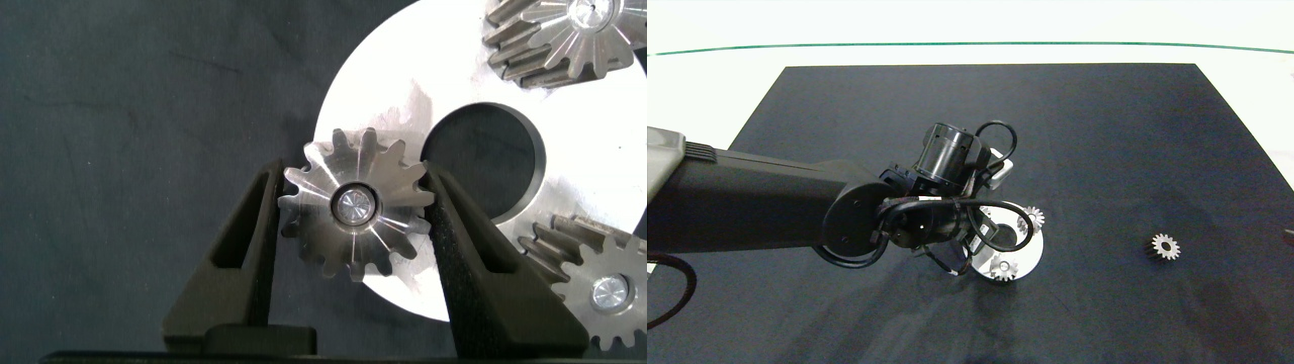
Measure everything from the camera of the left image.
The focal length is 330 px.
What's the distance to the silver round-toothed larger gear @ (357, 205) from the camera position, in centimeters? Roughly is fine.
11 centimeters.
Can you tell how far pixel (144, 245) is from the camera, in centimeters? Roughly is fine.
15 centimeters.
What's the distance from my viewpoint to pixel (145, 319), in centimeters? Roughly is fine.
Roughly 16 centimeters from the viewpoint.
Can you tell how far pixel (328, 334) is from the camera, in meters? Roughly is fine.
0.16 meters.
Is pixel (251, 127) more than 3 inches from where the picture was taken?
yes
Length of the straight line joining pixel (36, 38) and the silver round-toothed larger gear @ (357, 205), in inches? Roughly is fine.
Best guess: 6 inches.
